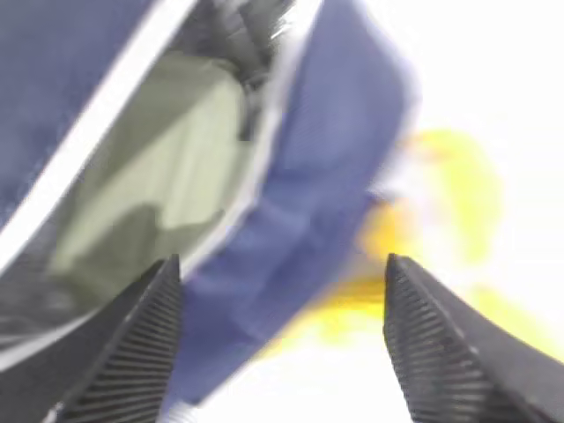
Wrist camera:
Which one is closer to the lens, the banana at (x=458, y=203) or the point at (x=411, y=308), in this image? The point at (x=411, y=308).
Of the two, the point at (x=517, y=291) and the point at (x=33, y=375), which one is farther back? The point at (x=517, y=291).
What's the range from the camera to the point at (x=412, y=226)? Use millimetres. About 214 mm.
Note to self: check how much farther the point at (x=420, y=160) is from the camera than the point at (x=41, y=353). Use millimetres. About 142 mm.
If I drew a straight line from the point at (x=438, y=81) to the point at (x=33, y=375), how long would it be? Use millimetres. About 207 mm.
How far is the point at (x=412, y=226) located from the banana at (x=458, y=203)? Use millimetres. About 24 mm.
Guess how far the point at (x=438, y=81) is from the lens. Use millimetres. About 217 mm.
